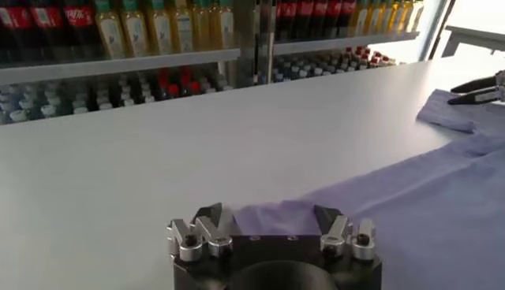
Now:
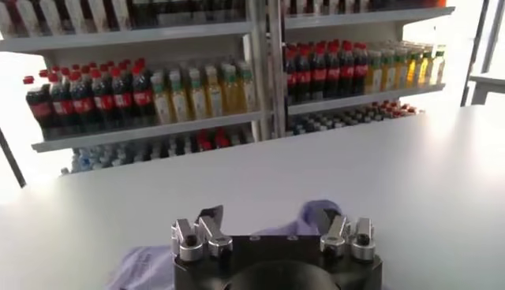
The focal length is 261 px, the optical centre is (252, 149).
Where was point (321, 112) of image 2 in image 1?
[295, 55]
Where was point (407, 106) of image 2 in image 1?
[381, 54]
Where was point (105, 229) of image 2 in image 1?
[94, 229]
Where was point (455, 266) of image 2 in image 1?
out of view
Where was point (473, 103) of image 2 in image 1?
[443, 55]
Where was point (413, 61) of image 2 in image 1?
[396, 4]
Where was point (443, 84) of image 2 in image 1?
[417, 33]
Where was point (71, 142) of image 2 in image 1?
out of view
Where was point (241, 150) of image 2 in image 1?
[257, 93]
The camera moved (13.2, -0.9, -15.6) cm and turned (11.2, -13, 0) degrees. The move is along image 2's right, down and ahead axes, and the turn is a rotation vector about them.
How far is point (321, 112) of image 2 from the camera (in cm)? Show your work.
In image 1: (295, 55)
Lens distortion: small
Corrected for the turn = (295, 55) rotated by (-11.2, 13, 0) degrees = (356, 106)
Disparity in x = 356 − 321 = 35 px
Pixels from centre = 356 − 252 = 104 px
Depth = (focal length × move right − pixels from centre × move ahead) / disparity = (261 × 13.2 − 104 × (-15.6)) / 35 = (3445.2 − (-1622.4)) / 35 = 5067.6 / 35 = 144.8 cm
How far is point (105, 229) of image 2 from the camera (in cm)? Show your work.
In image 1: (94, 229)
Lens distortion: small
Corrected for the turn = (94, 229) rotated by (-11.2, 13, 0) degrees = (158, 277)
Disparity in x = 158 − 105 = 53 px
Pixels from centre = 158 − 252 = -94 px
Depth = (focal length × move right − pixels from centre × move ahead) / disparity = (261 × 13.2 − (-94) × (-15.6)) / 53 = (3445.2 − 1466.4) / 53 = 1978.8 / 53 = 37.3 cm
